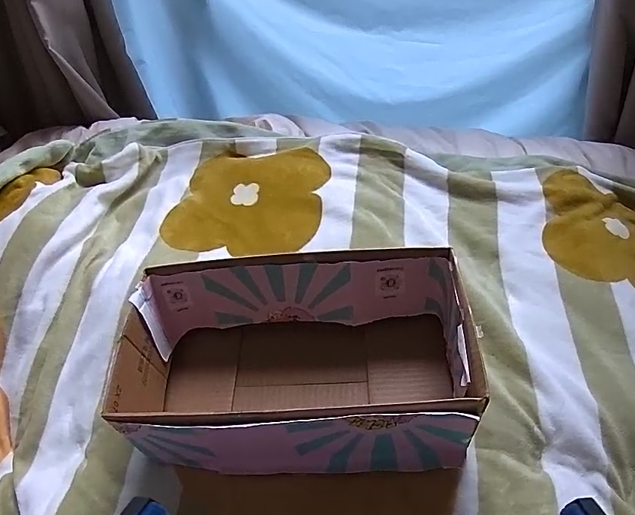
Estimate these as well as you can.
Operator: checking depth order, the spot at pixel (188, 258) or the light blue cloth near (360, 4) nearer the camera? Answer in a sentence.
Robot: Measured from the camera, the closer of the spot at pixel (188, 258) and the light blue cloth near (360, 4) is the spot at pixel (188, 258).
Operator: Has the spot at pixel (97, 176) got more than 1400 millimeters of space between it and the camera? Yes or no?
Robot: No
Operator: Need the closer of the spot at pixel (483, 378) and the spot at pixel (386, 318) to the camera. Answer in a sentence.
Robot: Of the spot at pixel (483, 378) and the spot at pixel (386, 318), nearest the camera position is the spot at pixel (483, 378).
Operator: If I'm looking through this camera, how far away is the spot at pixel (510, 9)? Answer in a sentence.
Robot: The estimated depth of the spot at pixel (510, 9) from the camera is 853 millimeters.
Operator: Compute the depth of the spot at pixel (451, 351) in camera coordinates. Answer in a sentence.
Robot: Measured from the camera, the spot at pixel (451, 351) is 421 millimeters away.
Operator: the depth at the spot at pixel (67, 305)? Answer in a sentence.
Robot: From the lens, the spot at pixel (67, 305) is about 552 millimeters away.
